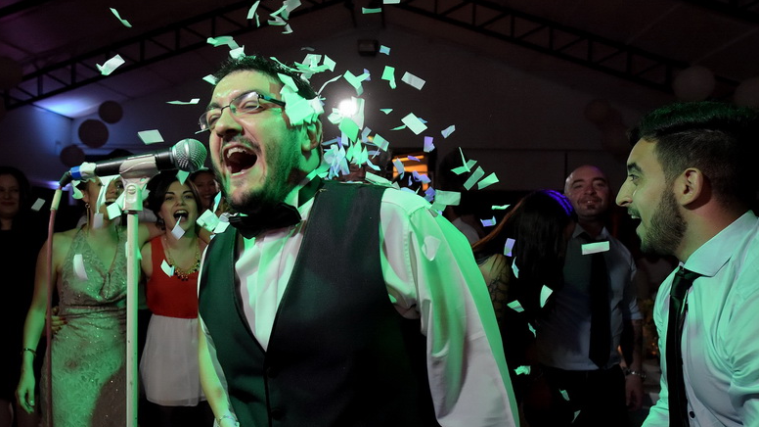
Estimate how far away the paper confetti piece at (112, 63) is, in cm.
184.8
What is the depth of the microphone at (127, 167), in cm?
140.8
